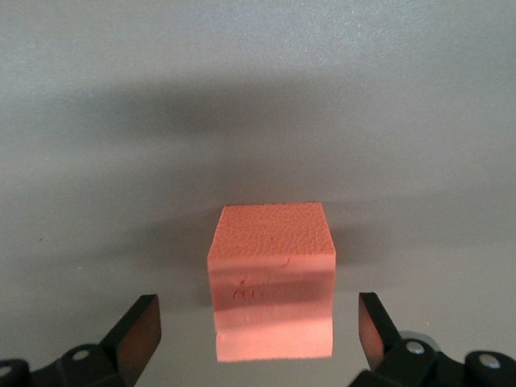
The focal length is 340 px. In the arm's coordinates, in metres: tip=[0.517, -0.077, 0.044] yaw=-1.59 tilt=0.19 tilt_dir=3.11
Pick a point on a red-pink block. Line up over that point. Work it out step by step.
Red-pink block: at (272, 256)
Spot straight below the gripper: (260, 301)
Offset right in the picture ≈ 0.006 m
Offset up in the picture ≈ 0.029 m
Picture right, in the arm's axes = (cos(yaw), sin(yaw)) = (cos(-1.59), sin(-1.59)) = (-0.019, -1.000)
Picture up, in the arm's axes = (-sin(yaw), cos(yaw)) = (1.000, -0.019)
Move = offset right · picture right + offset up · picture up = 0.006 · (-0.019, -1.000) + 0.029 · (1.000, -0.019) = (0.029, -0.007) m
New position = tip + move = (0.517, -0.077) + (0.029, -0.007) = (0.546, -0.084) m
Distance to move = √(0.029² + (-0.007)²) = 0.030 m
Already lined up (within 0.02 m)? 0.030 ≥ 0.02, so no
